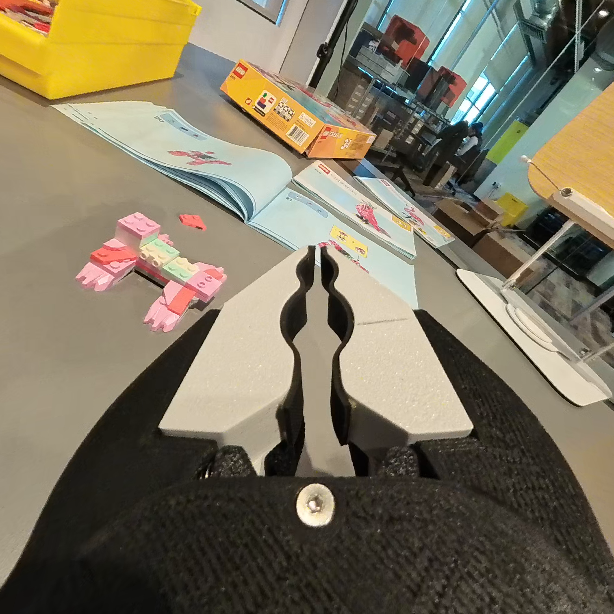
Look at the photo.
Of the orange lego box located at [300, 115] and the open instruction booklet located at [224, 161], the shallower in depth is the open instruction booklet.
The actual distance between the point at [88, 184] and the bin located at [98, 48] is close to 17.1 centimeters.
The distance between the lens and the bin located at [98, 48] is 29.5 centimeters.
